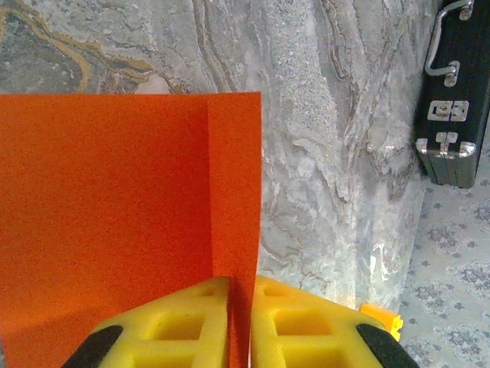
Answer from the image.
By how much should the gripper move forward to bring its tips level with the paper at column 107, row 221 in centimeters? 2.8
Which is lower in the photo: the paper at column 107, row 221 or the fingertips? the fingertips
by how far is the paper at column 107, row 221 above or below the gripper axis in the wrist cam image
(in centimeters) 0.5 up
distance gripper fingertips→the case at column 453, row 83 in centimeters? 44.1
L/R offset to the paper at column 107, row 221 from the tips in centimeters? 4.8 to the left
